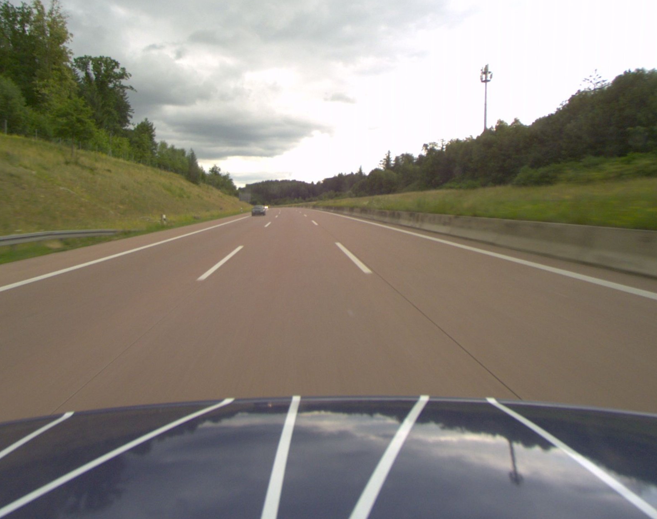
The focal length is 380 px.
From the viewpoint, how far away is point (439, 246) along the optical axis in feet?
43.3

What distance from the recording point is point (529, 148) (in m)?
69.5

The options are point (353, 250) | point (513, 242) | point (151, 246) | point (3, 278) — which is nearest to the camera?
point (3, 278)

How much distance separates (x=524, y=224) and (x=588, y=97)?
211 ft

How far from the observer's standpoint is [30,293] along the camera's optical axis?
24.3ft

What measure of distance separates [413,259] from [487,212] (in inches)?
208

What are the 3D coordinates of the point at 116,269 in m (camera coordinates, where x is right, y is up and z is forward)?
(-5.80, -0.26, 9.95)

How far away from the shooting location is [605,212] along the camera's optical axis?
29.6 feet

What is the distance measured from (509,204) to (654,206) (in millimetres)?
5704

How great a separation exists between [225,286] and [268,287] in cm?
90

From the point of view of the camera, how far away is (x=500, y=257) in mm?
10776

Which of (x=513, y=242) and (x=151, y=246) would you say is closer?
(x=513, y=242)

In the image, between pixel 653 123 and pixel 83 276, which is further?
pixel 653 123

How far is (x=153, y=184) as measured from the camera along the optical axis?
180 feet

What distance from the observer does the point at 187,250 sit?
45.4 ft

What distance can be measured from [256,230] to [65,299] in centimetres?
1587

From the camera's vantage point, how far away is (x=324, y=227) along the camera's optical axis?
75.8ft

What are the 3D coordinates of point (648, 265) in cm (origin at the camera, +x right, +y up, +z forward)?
(558, -4, 728)

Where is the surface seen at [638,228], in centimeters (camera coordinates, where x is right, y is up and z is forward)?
(592, 67, 786)

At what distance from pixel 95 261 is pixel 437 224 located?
1358 cm

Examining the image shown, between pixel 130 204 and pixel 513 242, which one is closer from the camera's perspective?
pixel 513 242

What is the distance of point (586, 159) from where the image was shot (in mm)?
47889

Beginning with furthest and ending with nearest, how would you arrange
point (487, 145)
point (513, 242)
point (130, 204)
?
point (487, 145) → point (130, 204) → point (513, 242)
